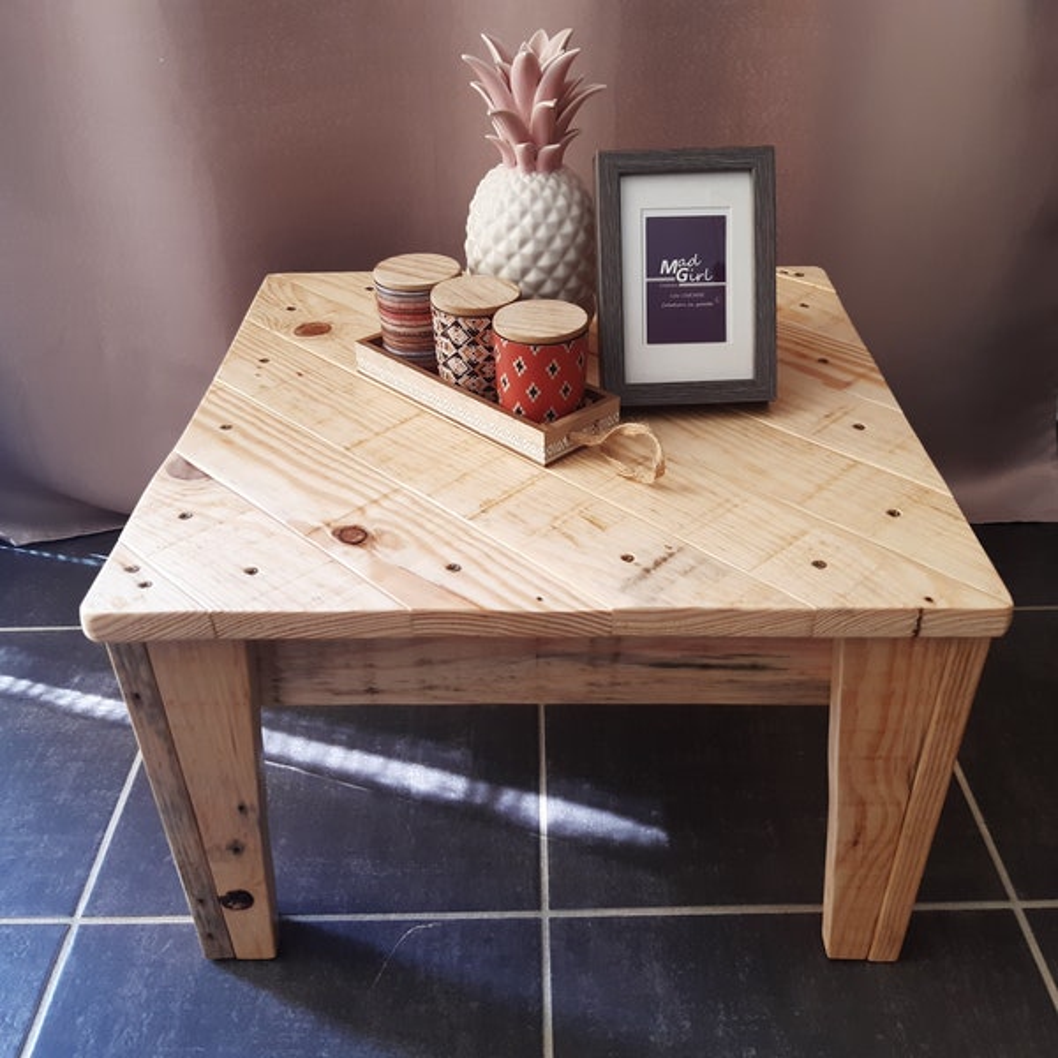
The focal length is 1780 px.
Longest side of the wood plank at pixel (547, 669) — how long?
Answer: It comes to about 0.47 meters.
Please work out how wide the red patterned jar at pixel (540, 358) is.
Answer: 0.08 meters, roughly.
How long is the brown patterned jar at pixel (468, 328) please?
Answer: My estimate is 0.10 meters.
Work out how long the wooden jar lid at pixel (540, 321) is.
Answer: My estimate is 0.08 meters.
